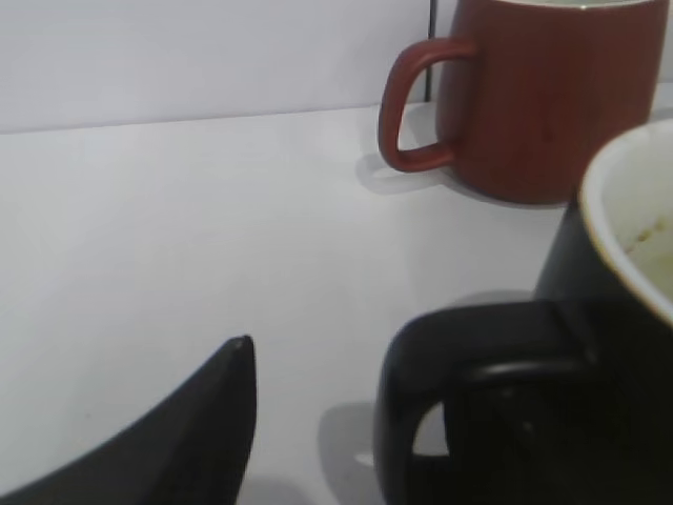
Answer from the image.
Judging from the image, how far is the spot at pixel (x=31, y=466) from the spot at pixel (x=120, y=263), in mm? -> Roughly 85 millimetres.
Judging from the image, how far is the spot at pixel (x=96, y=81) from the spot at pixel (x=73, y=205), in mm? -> Roughly 92 millimetres.
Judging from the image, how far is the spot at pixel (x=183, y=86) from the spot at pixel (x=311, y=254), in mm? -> Roughly 157 millimetres.
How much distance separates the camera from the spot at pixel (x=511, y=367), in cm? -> Roughly 8.8 centimetres.
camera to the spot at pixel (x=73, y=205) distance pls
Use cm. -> Roughly 24.6 centimetres.
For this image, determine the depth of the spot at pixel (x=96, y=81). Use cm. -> Roughly 30.0 centimetres.
